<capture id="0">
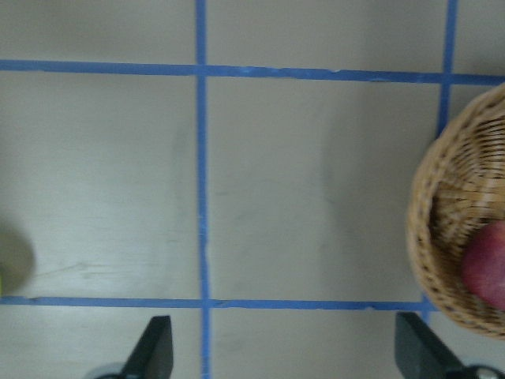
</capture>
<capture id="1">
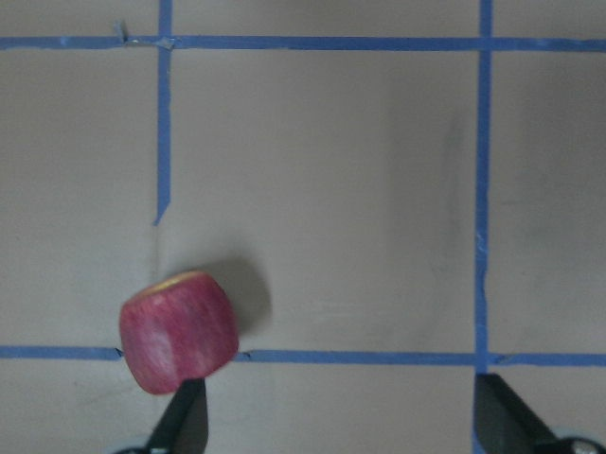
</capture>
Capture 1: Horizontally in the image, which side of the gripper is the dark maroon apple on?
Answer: left
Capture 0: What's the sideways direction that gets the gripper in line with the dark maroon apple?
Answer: right
